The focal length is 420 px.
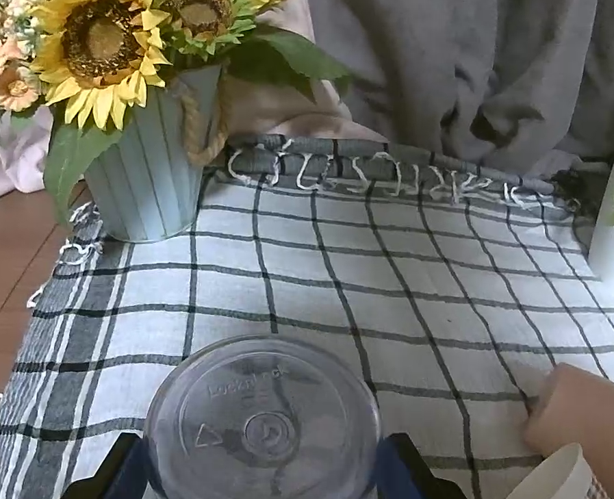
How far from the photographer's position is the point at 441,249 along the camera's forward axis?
41.5cm

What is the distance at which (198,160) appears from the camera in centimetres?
34.7

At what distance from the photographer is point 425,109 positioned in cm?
47.0

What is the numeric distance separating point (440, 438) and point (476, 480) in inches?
1.42

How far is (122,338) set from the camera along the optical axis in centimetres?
27.1

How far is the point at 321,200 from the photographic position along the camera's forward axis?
46.8cm

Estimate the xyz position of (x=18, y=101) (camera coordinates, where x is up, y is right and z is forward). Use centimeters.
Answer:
(10.2, -17.1, 20.5)

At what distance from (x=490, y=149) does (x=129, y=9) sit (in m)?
0.45

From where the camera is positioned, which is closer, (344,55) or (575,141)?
(344,55)

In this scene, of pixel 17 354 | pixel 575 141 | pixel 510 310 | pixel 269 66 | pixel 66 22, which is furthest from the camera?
pixel 575 141

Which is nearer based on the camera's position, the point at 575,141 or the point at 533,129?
the point at 533,129

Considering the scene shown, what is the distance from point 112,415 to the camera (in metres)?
0.22

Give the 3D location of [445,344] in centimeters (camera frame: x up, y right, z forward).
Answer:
(-6.9, 10.7, 30.3)

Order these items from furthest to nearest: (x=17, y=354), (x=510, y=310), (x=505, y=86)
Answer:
(x=505, y=86)
(x=510, y=310)
(x=17, y=354)

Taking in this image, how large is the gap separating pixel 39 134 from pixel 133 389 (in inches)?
16.14

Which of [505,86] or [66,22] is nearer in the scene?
[66,22]

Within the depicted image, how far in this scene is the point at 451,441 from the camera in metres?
0.23

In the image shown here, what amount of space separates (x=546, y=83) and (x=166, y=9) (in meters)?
0.40

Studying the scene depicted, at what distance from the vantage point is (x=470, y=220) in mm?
477

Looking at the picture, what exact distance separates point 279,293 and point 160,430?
0.775 feet

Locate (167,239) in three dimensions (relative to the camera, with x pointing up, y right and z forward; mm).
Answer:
(12, -130, 380)

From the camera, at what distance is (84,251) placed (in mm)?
355

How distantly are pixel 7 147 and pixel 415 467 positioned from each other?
0.57 m
